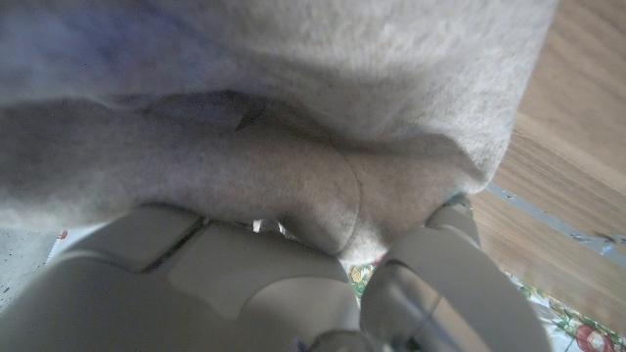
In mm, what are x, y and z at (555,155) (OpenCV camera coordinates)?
(163, -17, 147)

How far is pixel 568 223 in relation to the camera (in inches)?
8.20

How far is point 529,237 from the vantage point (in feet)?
0.90

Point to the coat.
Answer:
(292, 127)

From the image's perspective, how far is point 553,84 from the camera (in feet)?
0.36

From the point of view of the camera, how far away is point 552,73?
10.7 centimetres

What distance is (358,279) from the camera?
17.11 inches

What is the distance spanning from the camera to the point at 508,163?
0.18 meters

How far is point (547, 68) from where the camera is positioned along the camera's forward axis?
0.11 meters

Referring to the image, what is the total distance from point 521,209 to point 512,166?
8.4 centimetres

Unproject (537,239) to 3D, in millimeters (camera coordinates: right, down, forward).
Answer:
(275, 64, 268)

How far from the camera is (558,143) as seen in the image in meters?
0.14

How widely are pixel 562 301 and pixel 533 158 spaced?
0.57 meters

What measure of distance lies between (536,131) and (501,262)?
0.43 meters
